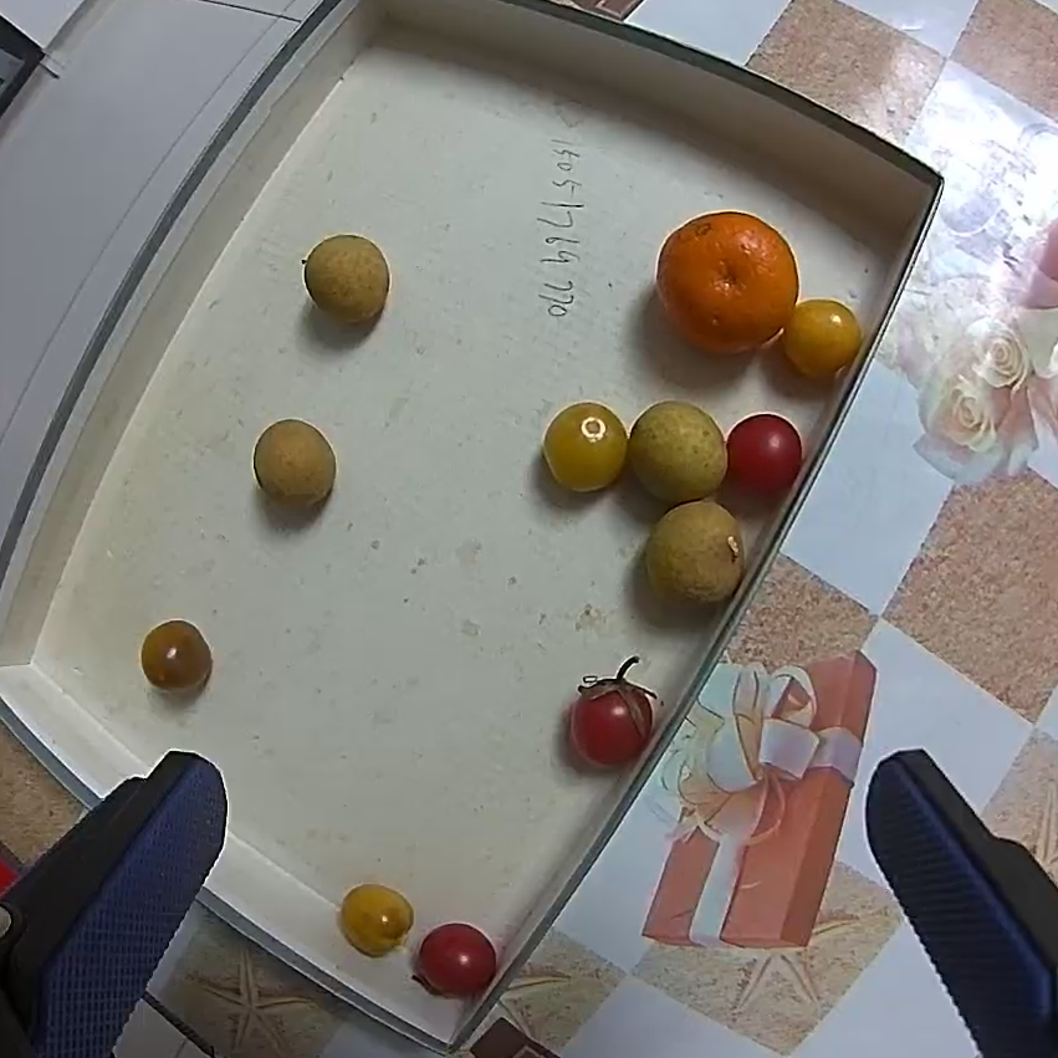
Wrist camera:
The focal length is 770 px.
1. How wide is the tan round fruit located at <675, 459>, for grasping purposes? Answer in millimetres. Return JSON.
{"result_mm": 26}
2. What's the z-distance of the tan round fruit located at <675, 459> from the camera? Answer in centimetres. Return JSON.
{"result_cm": 19.5}
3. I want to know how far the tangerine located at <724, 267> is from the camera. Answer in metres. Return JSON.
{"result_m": 0.185}
